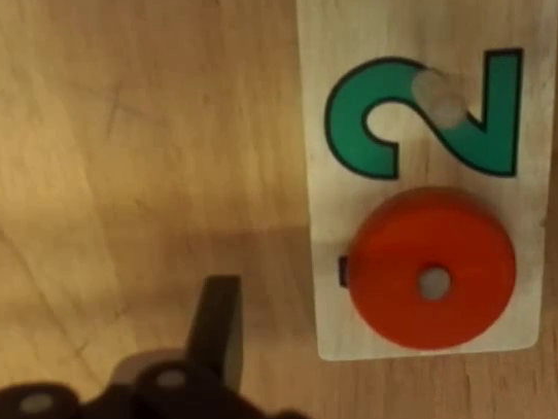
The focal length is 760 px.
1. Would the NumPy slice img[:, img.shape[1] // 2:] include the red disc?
Yes.
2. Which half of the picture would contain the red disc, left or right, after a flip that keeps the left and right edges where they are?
Right.
